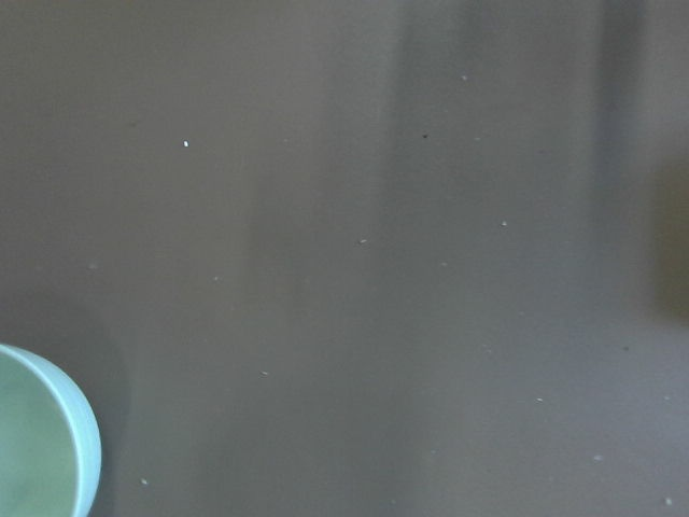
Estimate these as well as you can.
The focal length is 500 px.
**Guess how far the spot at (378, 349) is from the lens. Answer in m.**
about 0.290m

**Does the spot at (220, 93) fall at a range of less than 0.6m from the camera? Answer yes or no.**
yes

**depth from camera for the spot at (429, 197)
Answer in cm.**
about 29.7cm

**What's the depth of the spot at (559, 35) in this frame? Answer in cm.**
about 30.2cm

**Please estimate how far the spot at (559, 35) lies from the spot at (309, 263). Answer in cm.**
about 20.5cm

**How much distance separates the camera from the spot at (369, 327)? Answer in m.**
about 0.292m

